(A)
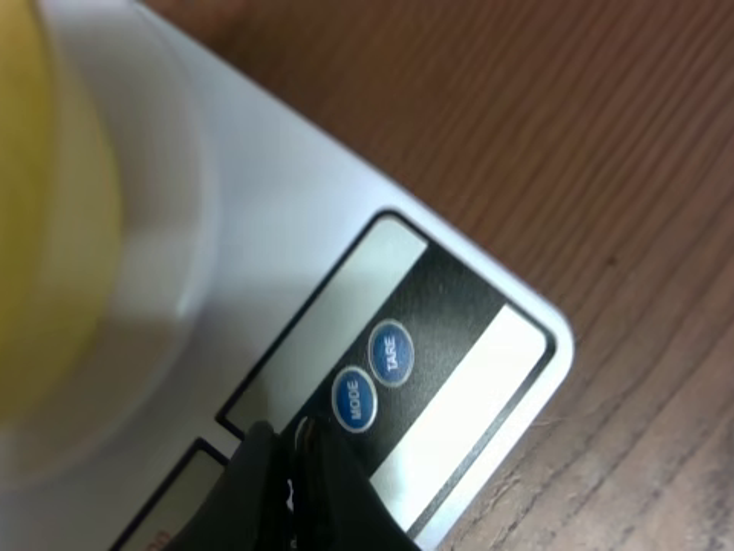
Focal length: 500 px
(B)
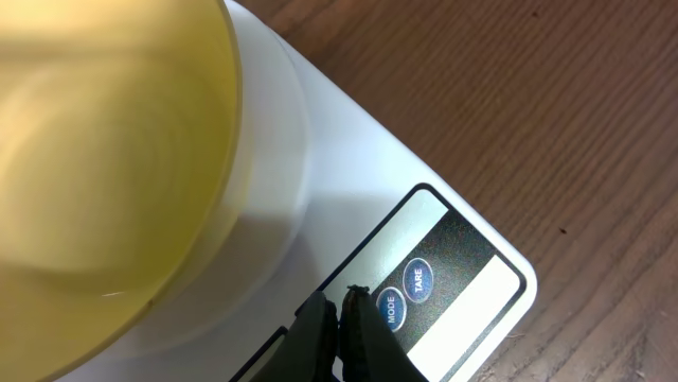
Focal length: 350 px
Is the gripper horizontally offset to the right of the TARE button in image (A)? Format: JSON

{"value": false}

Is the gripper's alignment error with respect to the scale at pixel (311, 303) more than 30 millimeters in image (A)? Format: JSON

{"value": false}

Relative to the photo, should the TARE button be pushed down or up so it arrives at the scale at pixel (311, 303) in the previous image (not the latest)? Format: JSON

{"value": "up"}

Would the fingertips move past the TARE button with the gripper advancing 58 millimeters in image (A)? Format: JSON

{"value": true}

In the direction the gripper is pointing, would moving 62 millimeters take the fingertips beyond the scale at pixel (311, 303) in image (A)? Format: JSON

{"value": true}

